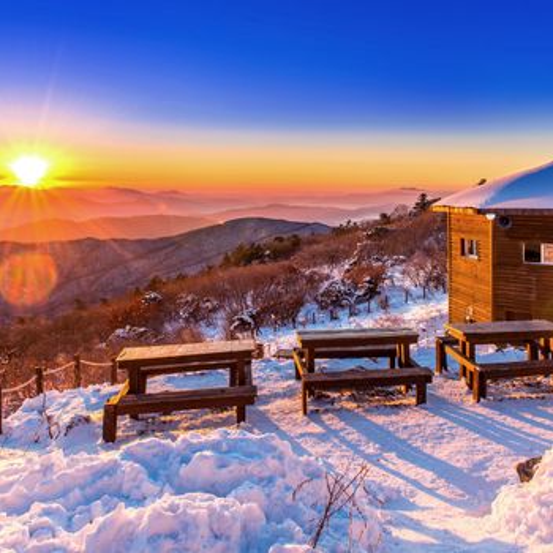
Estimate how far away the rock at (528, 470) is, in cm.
551.2
